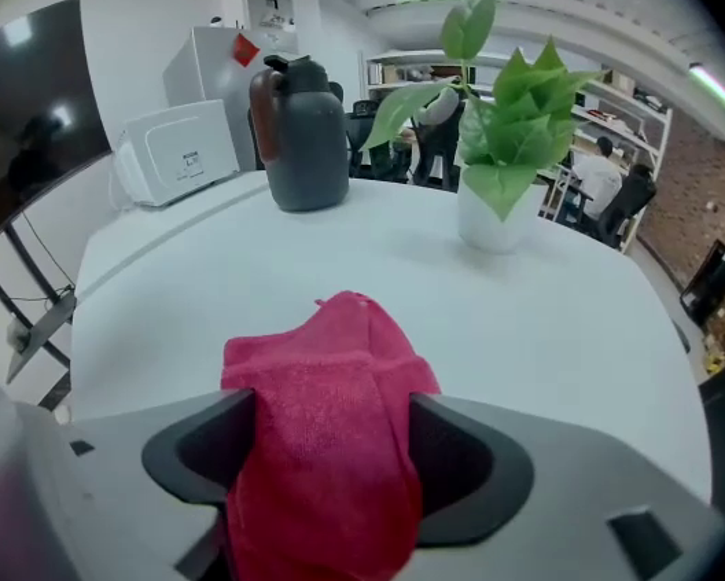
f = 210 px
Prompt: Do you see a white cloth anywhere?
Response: Nope.

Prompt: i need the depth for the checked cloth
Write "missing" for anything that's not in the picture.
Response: missing

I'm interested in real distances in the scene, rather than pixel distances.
Prompt: Now find how far pixel 423,394 is from pixel 505,372.
Response: 6.4 centimeters.

Prompt: Give the pixel coordinates of the cloth. Write "missing" for anything that's not in the picture.
Response: 326,451

Prompt: What's the depth to pixel 385,261?
Response: 20.5 centimeters.

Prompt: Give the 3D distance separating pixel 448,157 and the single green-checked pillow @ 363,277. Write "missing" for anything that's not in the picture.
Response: missing

